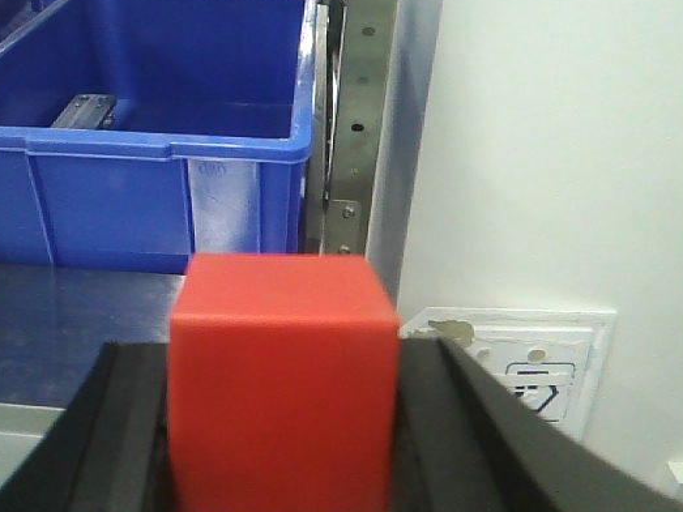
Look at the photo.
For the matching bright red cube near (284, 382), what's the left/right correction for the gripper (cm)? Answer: 0.1 cm right.
